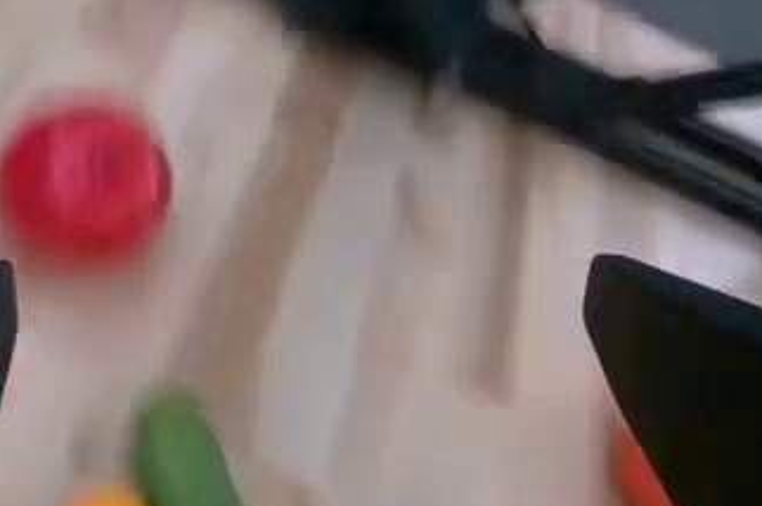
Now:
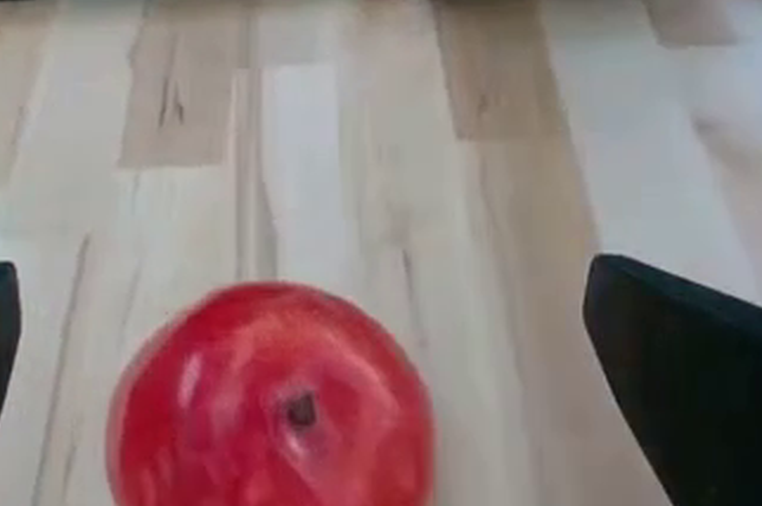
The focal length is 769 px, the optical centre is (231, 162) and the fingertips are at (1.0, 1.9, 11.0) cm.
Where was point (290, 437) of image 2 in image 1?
[101, 179]
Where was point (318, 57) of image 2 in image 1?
[219, 34]
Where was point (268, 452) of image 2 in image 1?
[87, 175]
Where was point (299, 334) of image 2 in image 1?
[127, 135]
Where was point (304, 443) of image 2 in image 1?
[104, 184]
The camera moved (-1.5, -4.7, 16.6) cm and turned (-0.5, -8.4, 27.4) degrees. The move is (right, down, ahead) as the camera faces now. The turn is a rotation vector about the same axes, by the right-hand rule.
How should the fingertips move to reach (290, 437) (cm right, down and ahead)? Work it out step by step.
Match in image 1: (101, 179)
Lens distortion: small
With the camera's turn undone = (101, 179) rotated by (0.5, 8.4, -27.4) degrees = (231, 203)
Parallax in y = 203 - 437 = -234 px
Pixels from centre = 203 - 162 = 41 px
Depth = (focal length * move down - pixels from centre * move ahead) / parallax = (769 * (-4.7) - 41 * 16.6) / (-234) = (-3614.3 - 680.6) / (-234) = -4294.9 / (-234) = 18.4 cm
Right of the camera = (x - centre x) * depth / focal length = (290 - 231) * 18.4 / 769 = 1.4 cm
Down from the camera = (y - centre y) * depth / focal length = (437 - 162) * 18.4 / 769 = 6.6 cm
From the fingertips = (right, down, depth) - fingertips = (1.4, 6.6, 18.4) - (1.0, 1.9, 11.0) = (0.4, 4.7, 7.4) cm
Is that point where the fingertips would close? no
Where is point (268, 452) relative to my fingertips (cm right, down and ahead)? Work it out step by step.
Match in image 1: (87, 175)
Lens distortion: small
With the camera's turn undone = (87, 175) rotated by (0.5, 8.4, -27.4) degrees = (217, 206)
Parallax in y = 206 - 452 = -246 px
Pixels from centre = 206 - 162 = 44 px
Depth = (focal length * move down - pixels from centre * move ahead) / parallax = (769 * (-4.7) - 44 * 16.6) / (-246) = (-3614.3 - 730.4) / (-246) = -4344.7 / (-246) = 17.7 cm
Right of the camera = (x - centre x) * depth / focal length = (268 - 231) * 17.7 / 769 = 0.9 cm
Down from the camera = (y - centre y) * depth / focal length = (452 - 162) * 17.7 / 769 = 6.7 cm
From the fingertips = (right, down, depth) - fingertips = (0.9, 6.7, 17.7) - (1.0, 1.9, 11.0) = (-0.1, 4.8, 6.7) cm
Is that point where the fingertips would close? no
